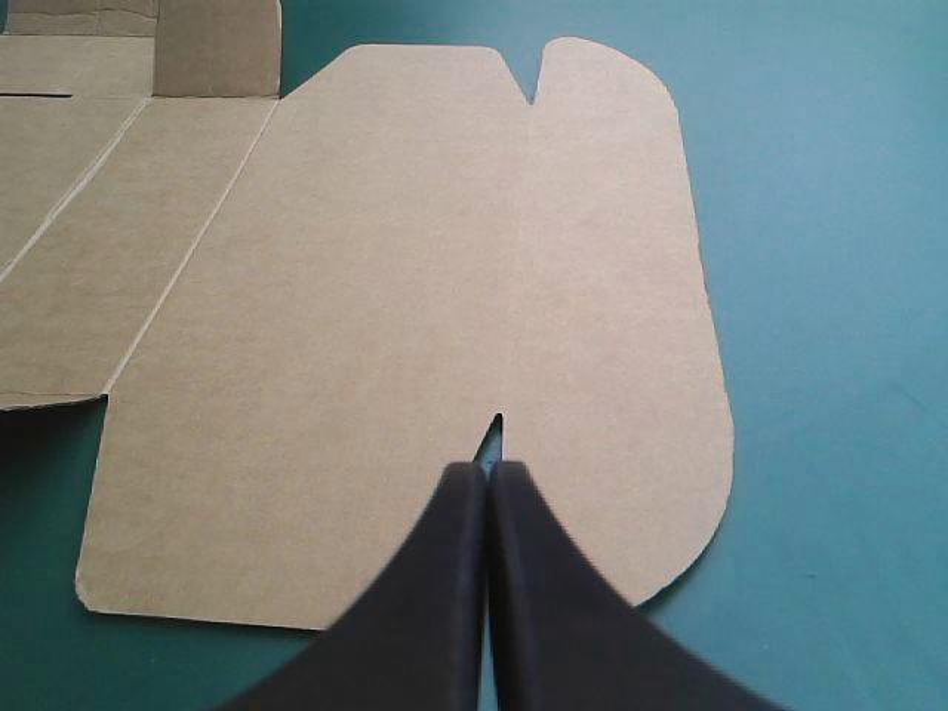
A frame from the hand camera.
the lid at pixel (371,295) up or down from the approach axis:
down
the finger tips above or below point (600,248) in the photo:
below
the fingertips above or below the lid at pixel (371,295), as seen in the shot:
below
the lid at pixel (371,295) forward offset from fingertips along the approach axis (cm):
23.2
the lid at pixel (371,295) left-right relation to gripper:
left
